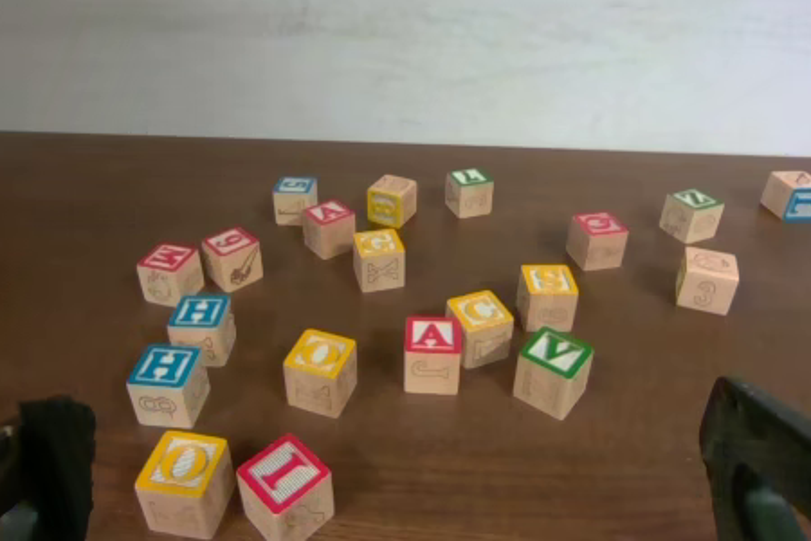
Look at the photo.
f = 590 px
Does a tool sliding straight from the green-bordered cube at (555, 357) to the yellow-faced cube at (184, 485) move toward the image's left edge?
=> Yes
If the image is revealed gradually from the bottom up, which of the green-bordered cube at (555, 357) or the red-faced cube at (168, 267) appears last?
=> The red-faced cube
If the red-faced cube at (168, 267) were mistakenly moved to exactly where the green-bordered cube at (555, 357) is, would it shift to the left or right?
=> Right
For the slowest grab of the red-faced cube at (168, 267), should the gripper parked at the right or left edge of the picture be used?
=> Right
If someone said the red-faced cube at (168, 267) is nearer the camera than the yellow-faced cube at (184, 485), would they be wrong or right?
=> Wrong
